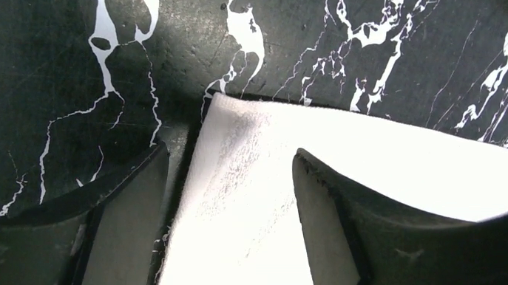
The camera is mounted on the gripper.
(1) Would a 0.07 meters advance of the TCP along its approach vector fall short of the towel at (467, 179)? Yes or no?
Solution: No
(2) Could you work out how far sideways the hand must move to line up with the towel? Use metres.
Solution: right: 0.212
